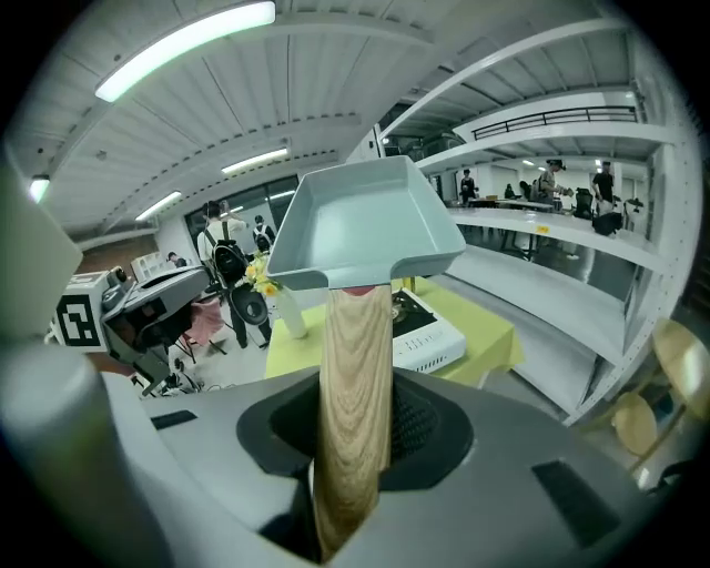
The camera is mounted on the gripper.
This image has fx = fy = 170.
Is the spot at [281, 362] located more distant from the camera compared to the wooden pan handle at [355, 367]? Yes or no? yes
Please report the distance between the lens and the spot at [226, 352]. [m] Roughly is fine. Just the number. 1.78
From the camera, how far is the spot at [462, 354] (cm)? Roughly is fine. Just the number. 38
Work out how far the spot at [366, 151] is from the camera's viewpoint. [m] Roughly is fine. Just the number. 4.05
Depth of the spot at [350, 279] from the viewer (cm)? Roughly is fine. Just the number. 11
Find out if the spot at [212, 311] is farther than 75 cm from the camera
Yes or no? yes
